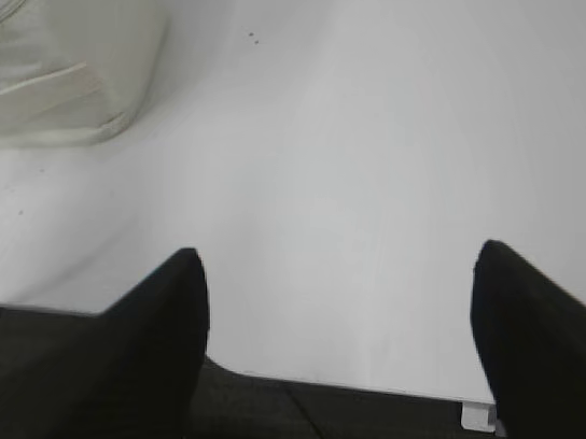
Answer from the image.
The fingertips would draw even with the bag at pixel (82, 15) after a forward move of 21.4 centimeters.
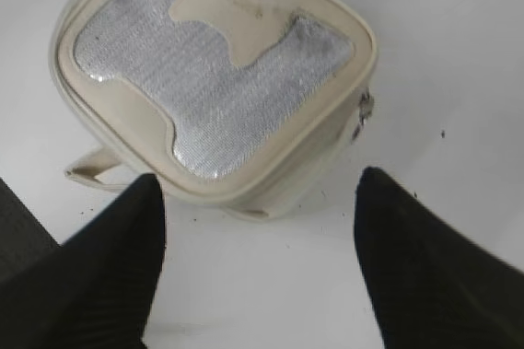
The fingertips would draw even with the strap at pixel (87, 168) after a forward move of 24.3 centimeters.
